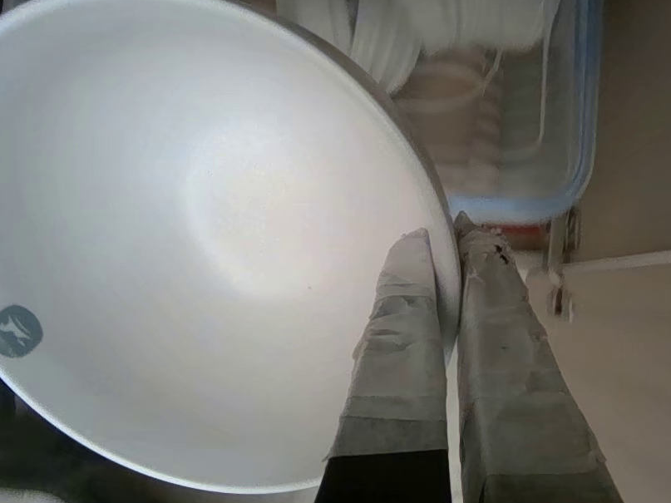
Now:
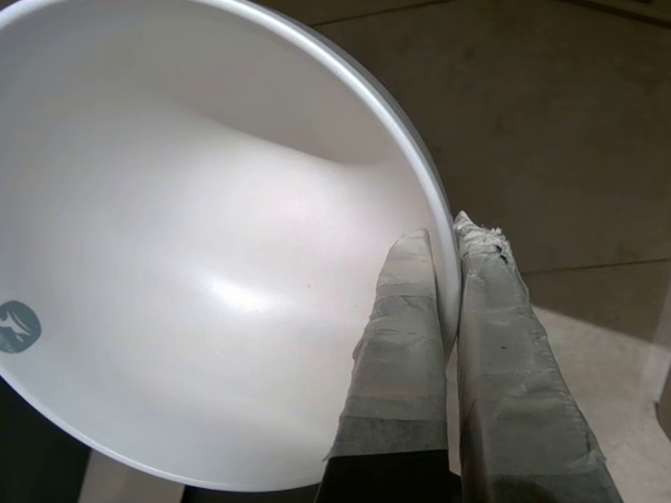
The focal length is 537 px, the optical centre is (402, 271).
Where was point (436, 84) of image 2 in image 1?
hidden
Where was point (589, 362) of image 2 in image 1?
out of view
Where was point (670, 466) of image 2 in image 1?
out of view
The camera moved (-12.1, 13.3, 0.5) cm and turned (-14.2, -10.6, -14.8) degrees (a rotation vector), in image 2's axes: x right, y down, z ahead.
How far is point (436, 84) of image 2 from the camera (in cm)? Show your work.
Match in image 1: hidden, so can't triangulate
Estimated depth ~ 68.6 cm
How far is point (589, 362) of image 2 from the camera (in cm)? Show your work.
Match in image 1: out of view, so can't triangulate
Estimated depth ~ 73.4 cm
